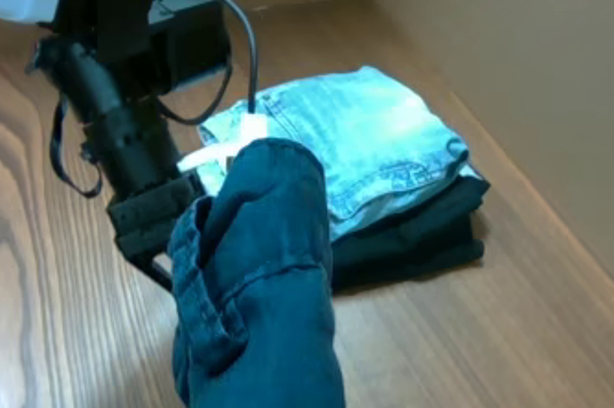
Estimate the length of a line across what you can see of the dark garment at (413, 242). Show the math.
Real size ≈ 7.3 cm
Edges: (399, 214), (429, 273)
Size in pixels = √((429 - 399)² + (273 - 214)²) = 66 px
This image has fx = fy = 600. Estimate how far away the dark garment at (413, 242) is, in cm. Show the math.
Distance from the camera = focal length · real size / size in pixels = 600 · 7.3 / 66 = 66.4 cm
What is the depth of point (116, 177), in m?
0.41
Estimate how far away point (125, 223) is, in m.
0.40
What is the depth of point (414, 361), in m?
0.60
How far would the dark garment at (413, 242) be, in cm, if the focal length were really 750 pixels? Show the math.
Distance from the camera = focal length · real size / size in pixels = 750 · 7.3 / 66 = 83.0 cm
